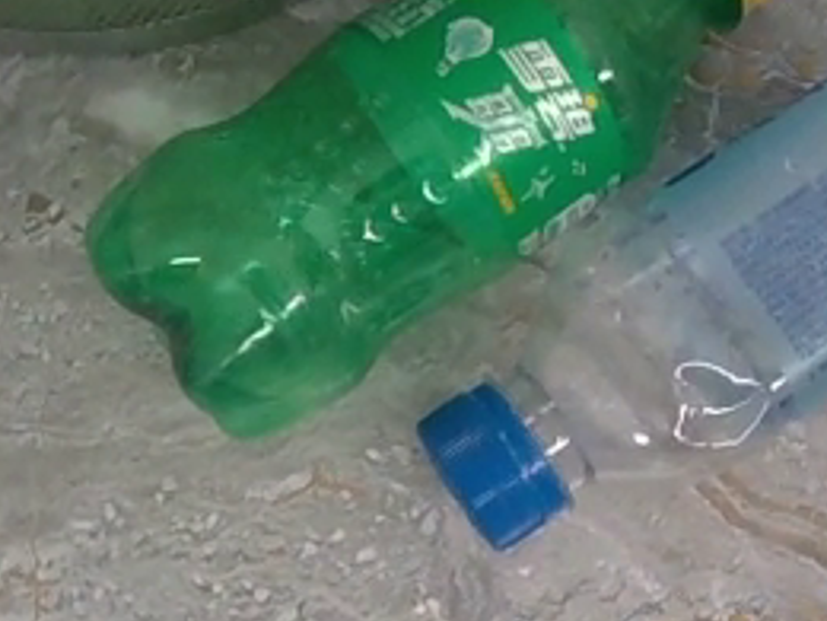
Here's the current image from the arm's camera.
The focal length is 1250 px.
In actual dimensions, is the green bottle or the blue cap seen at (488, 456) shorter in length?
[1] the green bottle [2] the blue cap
2
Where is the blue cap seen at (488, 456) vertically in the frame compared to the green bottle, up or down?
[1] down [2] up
1
